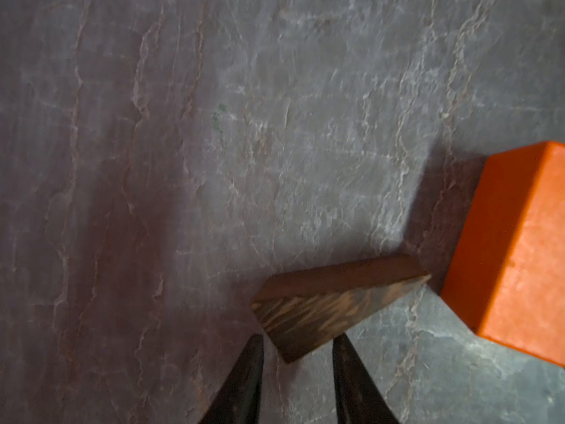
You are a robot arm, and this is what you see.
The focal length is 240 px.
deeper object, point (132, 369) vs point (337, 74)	point (132, 369)
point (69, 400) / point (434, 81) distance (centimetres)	25.6
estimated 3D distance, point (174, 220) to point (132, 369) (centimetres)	8.6
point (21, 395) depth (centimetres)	16.3
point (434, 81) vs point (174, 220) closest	point (434, 81)
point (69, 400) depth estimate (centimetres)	15.4
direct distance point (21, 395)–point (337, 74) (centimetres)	26.0
